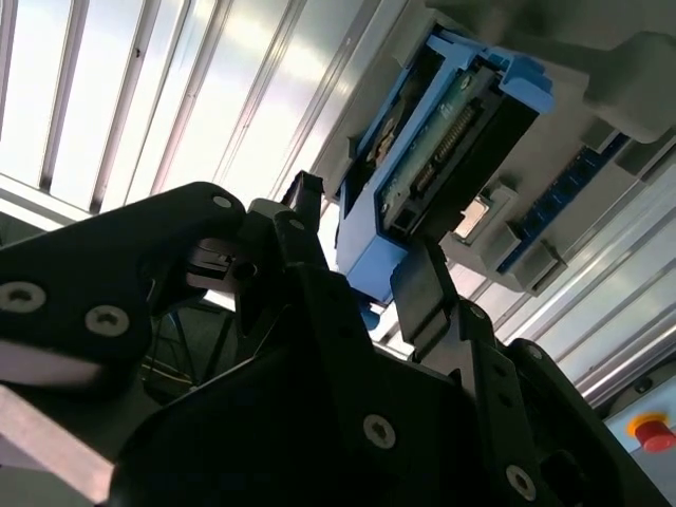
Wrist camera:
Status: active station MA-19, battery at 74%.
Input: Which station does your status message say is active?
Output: The active station is MA-19.
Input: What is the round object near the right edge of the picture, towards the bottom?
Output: It is a red push button with a yellow-orange collar, which looks like an emergency stop.
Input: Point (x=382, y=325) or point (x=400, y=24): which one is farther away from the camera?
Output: point (x=382, y=325)
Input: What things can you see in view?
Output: I can see my black gripper, a blue frame holding a circuit board, a grey holder, a ridged metal surface and a red button.
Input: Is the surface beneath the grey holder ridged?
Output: Yes, the metallic surface has long parallel ridges or grooves.
